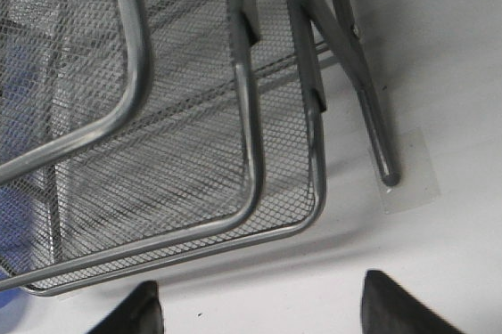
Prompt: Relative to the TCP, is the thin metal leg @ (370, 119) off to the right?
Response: yes

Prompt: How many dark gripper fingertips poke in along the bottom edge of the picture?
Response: Two

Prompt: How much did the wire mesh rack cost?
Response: Can't tell from the photo

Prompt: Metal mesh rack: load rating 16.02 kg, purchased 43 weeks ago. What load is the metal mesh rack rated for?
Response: The metal mesh rack is rated for a load of 16.02 kg.

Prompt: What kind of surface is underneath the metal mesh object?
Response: A plain white surface

